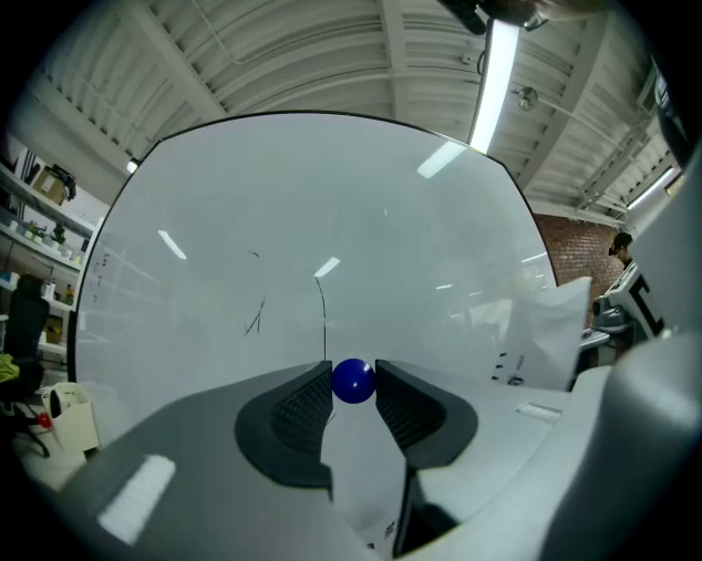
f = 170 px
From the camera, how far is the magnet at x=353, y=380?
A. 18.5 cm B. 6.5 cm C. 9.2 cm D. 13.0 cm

C

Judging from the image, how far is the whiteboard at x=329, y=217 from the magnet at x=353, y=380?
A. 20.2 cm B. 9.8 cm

A

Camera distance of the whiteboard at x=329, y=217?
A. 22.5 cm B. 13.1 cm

A

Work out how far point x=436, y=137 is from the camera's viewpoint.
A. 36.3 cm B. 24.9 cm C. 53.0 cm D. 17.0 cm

A

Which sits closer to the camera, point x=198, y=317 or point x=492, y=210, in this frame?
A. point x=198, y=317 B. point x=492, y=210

A

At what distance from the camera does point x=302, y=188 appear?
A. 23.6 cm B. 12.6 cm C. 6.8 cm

A

